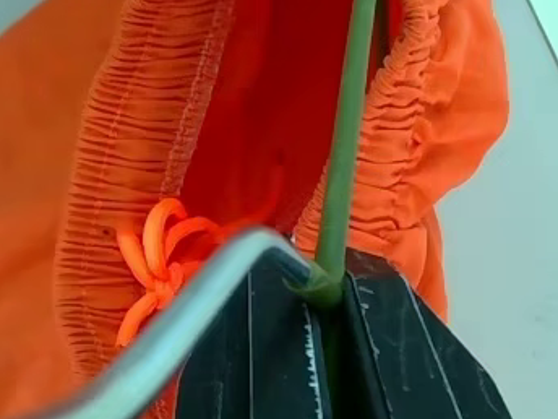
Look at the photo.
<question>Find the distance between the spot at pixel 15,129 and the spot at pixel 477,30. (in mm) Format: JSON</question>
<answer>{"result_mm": 211}</answer>
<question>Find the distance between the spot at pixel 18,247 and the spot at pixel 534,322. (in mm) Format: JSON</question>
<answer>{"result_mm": 243}</answer>
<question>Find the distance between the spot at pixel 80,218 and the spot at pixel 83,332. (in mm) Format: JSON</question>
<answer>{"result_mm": 27}</answer>
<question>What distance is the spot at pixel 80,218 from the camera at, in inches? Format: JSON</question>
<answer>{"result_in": 5.8}</answer>
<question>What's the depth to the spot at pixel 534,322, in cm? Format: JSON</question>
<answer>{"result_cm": 31.5}</answer>
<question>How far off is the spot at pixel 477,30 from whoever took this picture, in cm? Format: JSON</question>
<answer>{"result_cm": 13.1}</answer>
